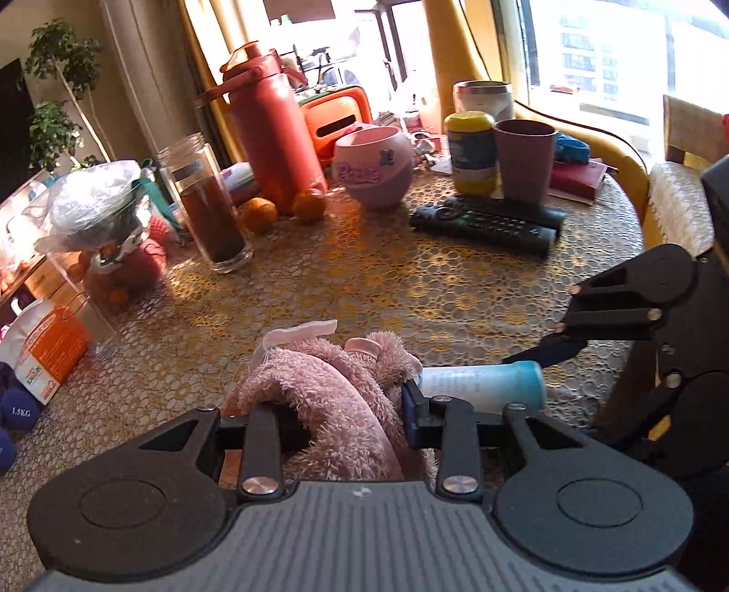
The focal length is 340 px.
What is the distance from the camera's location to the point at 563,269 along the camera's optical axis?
0.29m

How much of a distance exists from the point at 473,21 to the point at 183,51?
48.83 inches

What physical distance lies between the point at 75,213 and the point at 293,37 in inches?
73.59

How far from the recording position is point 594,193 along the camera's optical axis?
35.8 centimetres

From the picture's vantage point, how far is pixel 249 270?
40.9cm

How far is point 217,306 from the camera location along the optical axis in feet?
1.22

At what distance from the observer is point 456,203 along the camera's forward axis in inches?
15.60

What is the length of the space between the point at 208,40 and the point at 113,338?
4.767 feet

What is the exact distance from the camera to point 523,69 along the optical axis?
0.87 m

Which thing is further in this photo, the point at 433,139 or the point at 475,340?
the point at 433,139

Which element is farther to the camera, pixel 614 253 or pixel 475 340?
pixel 614 253

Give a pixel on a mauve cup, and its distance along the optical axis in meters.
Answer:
(523, 159), 0.327 meters

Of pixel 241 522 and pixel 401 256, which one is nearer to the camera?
pixel 241 522

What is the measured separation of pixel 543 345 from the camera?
0.18m

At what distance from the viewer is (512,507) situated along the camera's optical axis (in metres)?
0.05

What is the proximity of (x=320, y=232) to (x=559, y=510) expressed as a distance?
42.2 centimetres

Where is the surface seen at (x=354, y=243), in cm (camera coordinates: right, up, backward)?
(-0.8, 7.1, -39.8)

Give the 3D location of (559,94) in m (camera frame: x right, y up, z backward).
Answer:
(1.322, 1.399, -1.669)

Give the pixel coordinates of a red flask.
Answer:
(273, 132)
